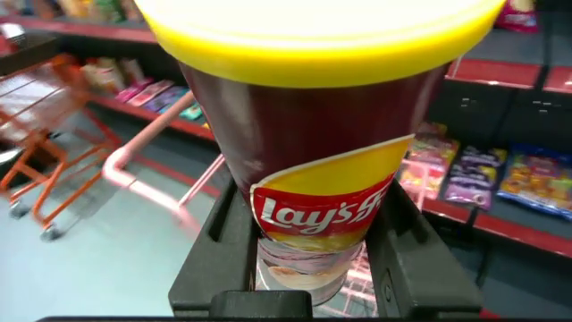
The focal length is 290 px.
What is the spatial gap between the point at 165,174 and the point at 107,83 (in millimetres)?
567

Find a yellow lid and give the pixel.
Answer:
(322, 58)

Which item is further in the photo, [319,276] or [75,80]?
[75,80]

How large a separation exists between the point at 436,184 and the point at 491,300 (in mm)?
487

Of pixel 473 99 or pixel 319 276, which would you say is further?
pixel 473 99

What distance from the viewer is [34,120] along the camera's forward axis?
144.6cm

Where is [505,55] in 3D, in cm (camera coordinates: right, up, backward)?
(39.3, 19.6, -52.0)

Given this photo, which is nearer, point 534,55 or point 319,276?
point 319,276

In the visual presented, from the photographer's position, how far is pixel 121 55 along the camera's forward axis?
1.58 meters

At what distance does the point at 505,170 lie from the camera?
0.81m

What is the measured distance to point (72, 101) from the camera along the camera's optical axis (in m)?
1.56

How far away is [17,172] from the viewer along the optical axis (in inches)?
68.41

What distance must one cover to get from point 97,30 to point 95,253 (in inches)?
41.09

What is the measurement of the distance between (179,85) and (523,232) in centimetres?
146.7

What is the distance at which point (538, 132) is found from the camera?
0.83m

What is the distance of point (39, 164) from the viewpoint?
1820 millimetres

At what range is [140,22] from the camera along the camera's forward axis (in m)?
1.11

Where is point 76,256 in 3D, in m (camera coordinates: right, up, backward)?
(-1.055, -0.458, -1.450)
